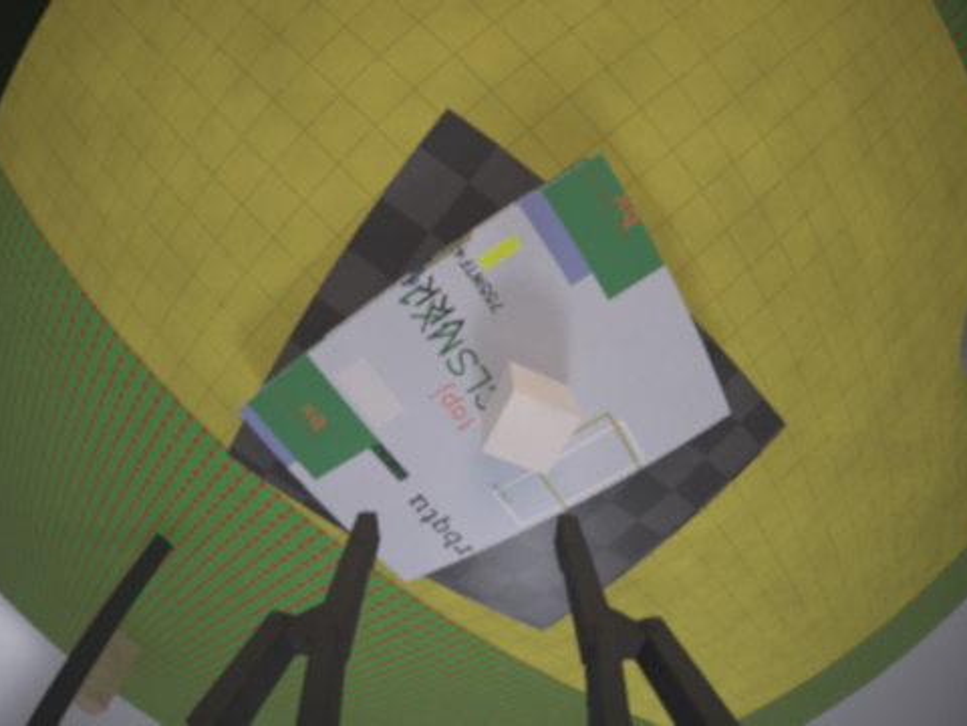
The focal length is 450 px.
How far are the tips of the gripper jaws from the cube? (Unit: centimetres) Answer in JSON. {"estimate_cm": 5}
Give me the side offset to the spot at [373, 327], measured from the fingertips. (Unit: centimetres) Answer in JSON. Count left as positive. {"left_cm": 4}
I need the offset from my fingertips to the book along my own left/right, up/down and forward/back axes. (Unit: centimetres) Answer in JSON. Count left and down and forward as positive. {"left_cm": 1, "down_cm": -5, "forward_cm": 7}
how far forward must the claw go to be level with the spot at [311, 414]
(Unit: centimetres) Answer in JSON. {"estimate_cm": 7}
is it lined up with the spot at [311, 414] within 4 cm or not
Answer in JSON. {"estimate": false}
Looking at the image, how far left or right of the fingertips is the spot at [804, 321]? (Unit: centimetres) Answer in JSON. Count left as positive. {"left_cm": -21}
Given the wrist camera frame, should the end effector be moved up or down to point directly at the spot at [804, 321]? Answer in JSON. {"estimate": "up"}
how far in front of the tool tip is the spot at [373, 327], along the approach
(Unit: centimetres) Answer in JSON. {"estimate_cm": 7}
